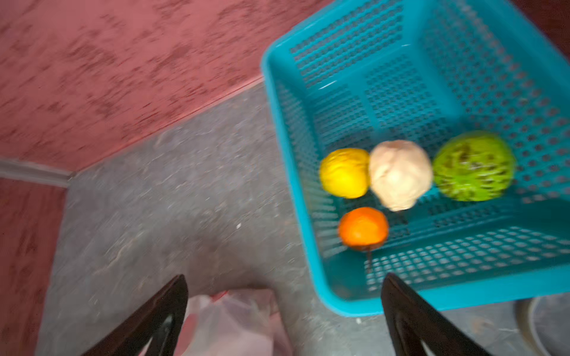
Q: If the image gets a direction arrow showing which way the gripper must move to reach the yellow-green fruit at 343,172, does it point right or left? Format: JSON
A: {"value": "right"}
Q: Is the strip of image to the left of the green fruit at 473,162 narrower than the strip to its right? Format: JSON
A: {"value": "no"}
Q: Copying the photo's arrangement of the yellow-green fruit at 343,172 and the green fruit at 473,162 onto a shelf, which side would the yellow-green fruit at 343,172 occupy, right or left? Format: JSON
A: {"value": "left"}
